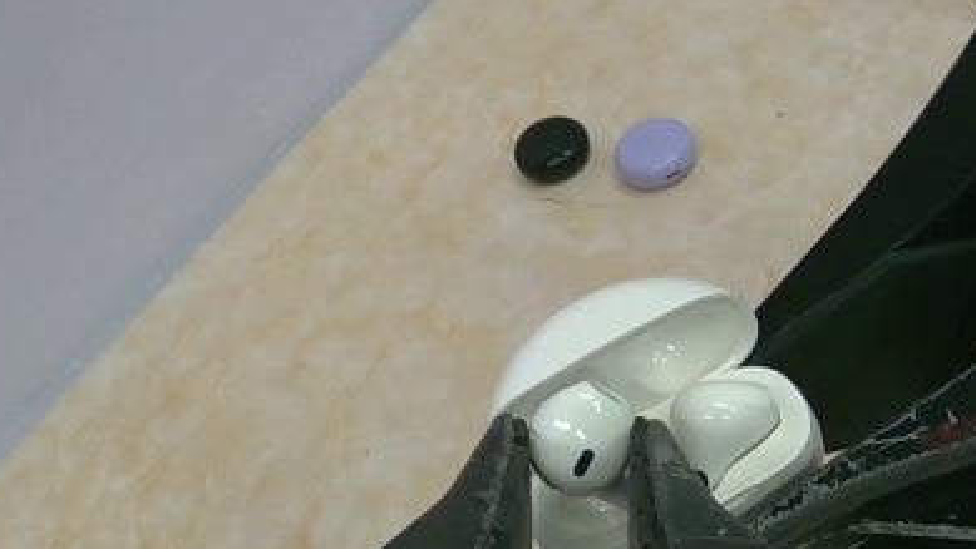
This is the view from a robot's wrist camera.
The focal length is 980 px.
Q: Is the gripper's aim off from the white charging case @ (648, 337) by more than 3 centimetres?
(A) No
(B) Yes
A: (A)
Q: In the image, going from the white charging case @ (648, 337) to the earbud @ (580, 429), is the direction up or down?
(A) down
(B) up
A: (A)
